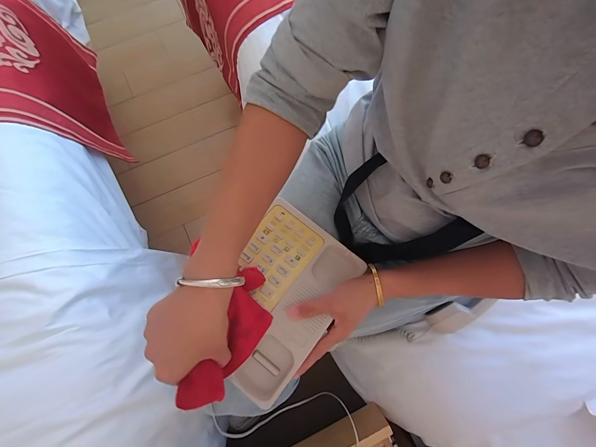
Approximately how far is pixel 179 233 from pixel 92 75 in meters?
0.603

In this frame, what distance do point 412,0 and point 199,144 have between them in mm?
1167

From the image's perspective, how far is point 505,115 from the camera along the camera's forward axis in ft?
0.613

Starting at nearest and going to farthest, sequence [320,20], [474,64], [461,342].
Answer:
[474,64] → [320,20] → [461,342]

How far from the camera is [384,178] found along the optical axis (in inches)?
14.07

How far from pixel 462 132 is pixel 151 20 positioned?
5.623ft

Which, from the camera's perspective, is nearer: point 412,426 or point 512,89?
point 512,89

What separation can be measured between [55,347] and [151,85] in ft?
3.964

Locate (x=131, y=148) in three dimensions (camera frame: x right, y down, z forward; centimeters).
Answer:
(-71.8, -32.2, 117.2)

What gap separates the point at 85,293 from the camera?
527 mm

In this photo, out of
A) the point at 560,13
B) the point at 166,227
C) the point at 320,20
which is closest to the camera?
the point at 560,13

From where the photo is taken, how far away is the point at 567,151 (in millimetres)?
182

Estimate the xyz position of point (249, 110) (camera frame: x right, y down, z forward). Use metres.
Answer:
(-0.048, -0.111, 0.268)

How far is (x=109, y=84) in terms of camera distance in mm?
1265

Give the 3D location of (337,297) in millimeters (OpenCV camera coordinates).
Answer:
(49, 92, 339)

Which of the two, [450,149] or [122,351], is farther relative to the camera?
[122,351]

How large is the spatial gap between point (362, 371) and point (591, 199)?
502mm

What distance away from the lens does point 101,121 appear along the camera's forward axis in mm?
825

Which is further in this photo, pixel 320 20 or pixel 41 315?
pixel 41 315

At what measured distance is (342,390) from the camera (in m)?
0.621

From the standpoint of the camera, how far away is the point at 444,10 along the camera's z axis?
18.0 centimetres

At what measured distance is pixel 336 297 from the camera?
339 millimetres

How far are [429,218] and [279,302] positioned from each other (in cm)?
22.0
